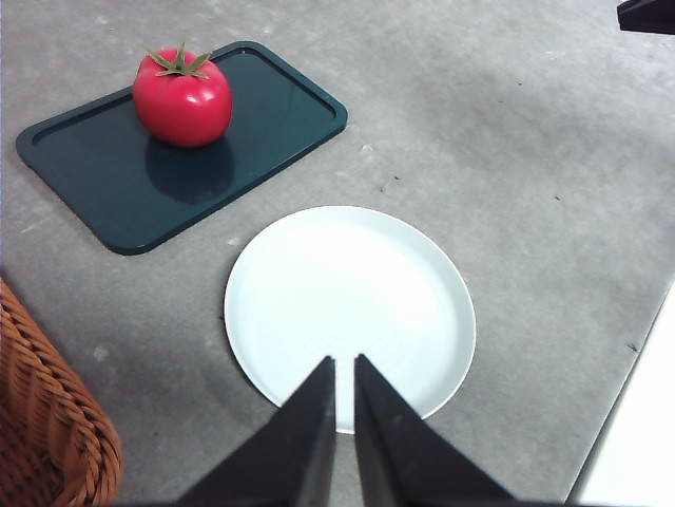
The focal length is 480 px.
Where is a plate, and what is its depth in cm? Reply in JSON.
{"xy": [341, 282], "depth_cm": 37.8}
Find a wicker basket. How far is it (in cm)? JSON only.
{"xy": [59, 443], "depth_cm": 25.4}
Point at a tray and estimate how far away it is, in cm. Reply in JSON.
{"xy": [137, 189], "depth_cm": 39.8}
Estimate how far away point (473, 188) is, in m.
0.471
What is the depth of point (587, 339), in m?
0.392
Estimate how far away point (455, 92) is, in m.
0.559
